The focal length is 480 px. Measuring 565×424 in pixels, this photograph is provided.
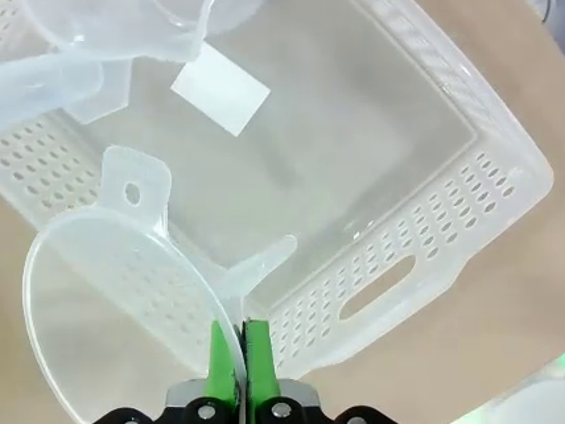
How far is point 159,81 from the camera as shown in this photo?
10.91 inches

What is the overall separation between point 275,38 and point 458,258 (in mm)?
152

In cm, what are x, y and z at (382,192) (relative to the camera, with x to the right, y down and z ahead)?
(6.0, -1.2, 28.4)

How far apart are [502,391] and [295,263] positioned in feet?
0.641

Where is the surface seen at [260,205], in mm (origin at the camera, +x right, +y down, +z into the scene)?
(-13, -4, 299)

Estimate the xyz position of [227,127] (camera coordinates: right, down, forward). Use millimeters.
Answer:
(-32, -51, 282)

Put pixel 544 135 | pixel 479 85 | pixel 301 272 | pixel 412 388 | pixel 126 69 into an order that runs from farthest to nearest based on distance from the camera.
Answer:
pixel 412 388 → pixel 301 272 → pixel 126 69 → pixel 544 135 → pixel 479 85

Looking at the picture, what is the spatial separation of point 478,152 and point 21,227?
0.330 m

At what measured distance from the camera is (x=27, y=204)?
0.776 ft

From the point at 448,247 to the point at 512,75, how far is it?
109mm

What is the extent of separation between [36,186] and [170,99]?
0.096 metres

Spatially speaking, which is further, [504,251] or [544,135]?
[504,251]

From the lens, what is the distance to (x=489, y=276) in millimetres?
293

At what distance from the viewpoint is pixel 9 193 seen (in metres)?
0.232

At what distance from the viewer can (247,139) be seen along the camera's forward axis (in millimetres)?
283

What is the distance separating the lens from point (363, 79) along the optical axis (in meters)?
0.260

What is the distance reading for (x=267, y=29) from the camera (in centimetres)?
25.7

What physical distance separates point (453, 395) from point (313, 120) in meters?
0.232

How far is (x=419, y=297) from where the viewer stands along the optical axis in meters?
0.222

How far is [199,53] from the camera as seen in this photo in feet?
0.874

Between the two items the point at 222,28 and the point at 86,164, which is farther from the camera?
the point at 86,164

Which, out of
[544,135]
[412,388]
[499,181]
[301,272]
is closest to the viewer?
[499,181]
